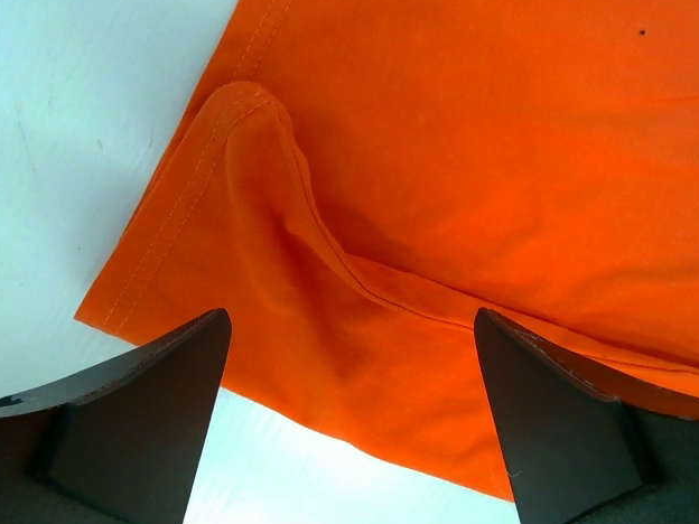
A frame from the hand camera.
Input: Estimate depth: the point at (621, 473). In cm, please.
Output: 6.7 centimeters.
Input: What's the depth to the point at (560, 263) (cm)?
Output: 21.1 centimeters.
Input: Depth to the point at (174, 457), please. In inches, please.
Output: 4.1 inches.
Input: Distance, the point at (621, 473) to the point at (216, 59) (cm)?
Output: 18.8 centimeters.
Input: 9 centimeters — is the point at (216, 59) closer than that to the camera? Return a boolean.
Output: False
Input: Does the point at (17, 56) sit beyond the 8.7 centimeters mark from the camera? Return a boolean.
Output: True
